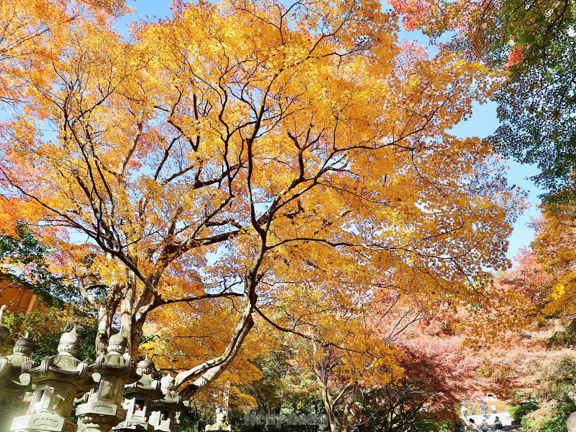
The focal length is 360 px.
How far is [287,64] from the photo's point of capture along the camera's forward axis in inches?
241

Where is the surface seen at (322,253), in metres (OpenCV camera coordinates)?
(0.86, 0.92, 8.90)

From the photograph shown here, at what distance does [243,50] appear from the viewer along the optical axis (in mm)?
7119

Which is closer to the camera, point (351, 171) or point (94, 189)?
point (94, 189)

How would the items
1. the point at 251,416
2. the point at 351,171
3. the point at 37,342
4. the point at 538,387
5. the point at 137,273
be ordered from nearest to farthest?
the point at 137,273, the point at 351,171, the point at 37,342, the point at 538,387, the point at 251,416

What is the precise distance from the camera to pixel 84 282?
428 inches

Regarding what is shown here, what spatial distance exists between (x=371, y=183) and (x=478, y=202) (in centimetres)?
232

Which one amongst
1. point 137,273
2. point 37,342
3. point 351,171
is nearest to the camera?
point 137,273

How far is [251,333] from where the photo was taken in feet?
40.3

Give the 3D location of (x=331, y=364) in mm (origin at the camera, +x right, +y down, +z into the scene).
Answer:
(1532, 5233, 12761)

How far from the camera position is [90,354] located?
34.2 ft

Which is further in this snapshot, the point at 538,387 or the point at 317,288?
the point at 538,387

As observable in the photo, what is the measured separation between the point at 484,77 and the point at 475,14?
2.20 metres

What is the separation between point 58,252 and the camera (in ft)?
34.4

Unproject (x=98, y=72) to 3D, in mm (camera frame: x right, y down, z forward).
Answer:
(-4377, -3317, 8286)

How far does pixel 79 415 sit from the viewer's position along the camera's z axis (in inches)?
170

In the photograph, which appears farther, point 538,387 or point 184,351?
point 538,387

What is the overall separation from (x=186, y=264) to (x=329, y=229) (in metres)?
5.15

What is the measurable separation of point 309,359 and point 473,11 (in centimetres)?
1210

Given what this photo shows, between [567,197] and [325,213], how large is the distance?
6796 mm

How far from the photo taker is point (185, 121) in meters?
9.63

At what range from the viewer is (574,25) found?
8215mm

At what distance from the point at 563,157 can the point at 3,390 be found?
11997mm
